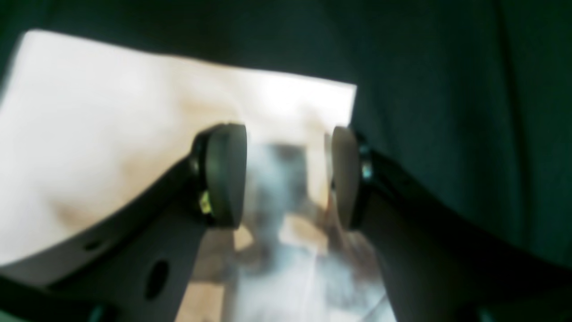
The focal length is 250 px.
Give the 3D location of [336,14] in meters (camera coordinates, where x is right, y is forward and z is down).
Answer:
(0.028, 0.134, -0.081)

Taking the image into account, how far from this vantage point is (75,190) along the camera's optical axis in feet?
0.464

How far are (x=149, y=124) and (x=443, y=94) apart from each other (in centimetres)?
17.2

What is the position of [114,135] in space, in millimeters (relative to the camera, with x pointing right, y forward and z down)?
(-98, 138, -14)

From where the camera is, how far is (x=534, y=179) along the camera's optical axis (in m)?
0.156

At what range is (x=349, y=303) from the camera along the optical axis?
0.162m

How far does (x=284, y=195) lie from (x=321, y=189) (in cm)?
2.3

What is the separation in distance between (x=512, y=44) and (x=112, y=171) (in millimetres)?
245

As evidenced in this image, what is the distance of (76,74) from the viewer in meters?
0.132

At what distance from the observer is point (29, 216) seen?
14.2 cm

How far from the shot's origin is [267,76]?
0.451 ft

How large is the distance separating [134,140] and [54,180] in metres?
0.053

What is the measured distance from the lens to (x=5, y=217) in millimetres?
141

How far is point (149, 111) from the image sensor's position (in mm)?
137

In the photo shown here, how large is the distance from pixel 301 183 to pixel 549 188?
0.537 ft

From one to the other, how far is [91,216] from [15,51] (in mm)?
98

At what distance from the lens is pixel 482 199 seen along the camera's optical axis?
156 millimetres

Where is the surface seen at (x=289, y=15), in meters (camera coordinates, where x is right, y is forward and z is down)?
(0.002, 0.133, -0.079)
